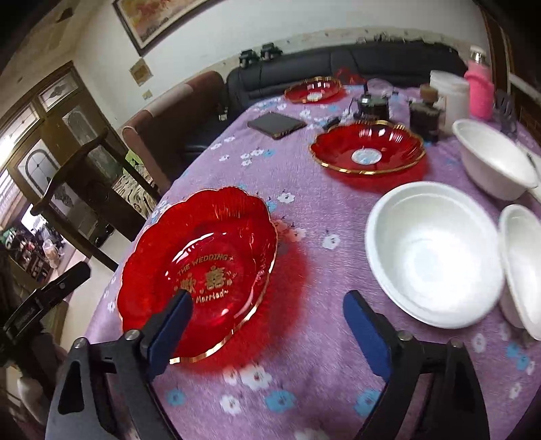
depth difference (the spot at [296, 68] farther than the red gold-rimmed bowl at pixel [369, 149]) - 30 inches.
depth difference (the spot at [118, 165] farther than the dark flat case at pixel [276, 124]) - 80 inches.
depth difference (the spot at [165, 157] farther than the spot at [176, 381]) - 40 inches.
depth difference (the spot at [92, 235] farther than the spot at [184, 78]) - 25 inches.
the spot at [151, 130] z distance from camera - 40 inches.
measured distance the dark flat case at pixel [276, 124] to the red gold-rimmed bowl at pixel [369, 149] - 9 inches.
